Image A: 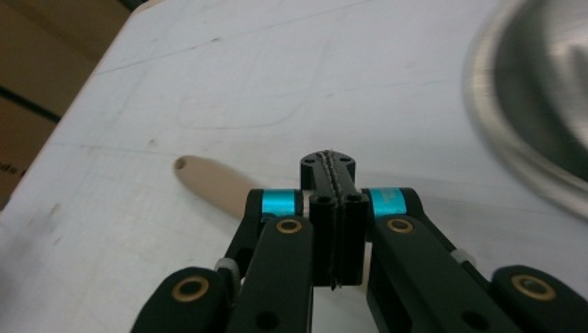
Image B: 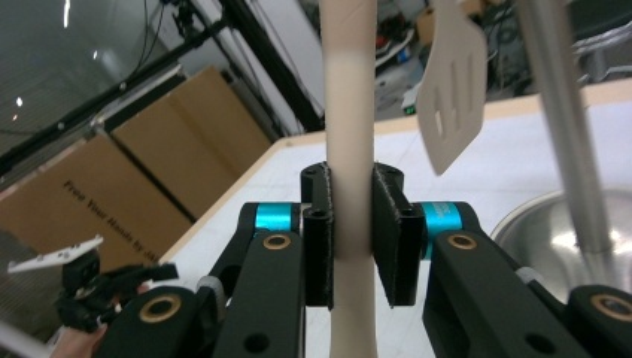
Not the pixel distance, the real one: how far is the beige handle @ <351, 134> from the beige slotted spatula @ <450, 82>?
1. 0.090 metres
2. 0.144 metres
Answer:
2
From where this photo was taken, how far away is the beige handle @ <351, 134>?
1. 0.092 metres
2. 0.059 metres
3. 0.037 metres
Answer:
1
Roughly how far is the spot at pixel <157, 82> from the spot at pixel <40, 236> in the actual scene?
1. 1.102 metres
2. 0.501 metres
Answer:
1
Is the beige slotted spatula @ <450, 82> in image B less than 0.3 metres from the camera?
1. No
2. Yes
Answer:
2
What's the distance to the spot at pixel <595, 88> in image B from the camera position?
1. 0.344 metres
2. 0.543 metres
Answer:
1
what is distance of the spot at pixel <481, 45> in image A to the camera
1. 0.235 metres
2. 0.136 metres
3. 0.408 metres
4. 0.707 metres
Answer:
2
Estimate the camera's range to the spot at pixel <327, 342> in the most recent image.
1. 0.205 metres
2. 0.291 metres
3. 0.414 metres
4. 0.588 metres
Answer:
2
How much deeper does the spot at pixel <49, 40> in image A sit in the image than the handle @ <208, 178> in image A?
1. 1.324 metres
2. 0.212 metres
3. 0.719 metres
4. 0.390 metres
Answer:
1
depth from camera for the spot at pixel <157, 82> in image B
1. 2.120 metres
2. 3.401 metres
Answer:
1
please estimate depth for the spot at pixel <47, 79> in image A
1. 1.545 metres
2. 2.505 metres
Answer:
1
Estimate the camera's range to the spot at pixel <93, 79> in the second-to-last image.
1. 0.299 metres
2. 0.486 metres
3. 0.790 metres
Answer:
2
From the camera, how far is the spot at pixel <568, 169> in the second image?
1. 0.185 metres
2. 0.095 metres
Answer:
1
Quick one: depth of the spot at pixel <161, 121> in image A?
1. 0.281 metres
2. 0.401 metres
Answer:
1
